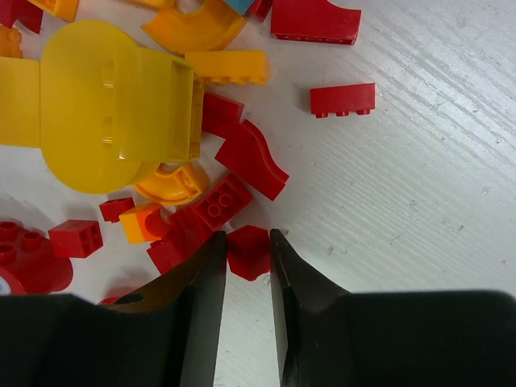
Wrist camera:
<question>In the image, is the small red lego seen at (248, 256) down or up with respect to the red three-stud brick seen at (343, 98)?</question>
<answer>down</answer>
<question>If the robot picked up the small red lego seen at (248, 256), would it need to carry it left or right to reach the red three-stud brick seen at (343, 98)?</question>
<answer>right</answer>
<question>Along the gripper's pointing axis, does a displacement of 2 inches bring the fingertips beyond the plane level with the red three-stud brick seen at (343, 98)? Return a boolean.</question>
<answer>true</answer>
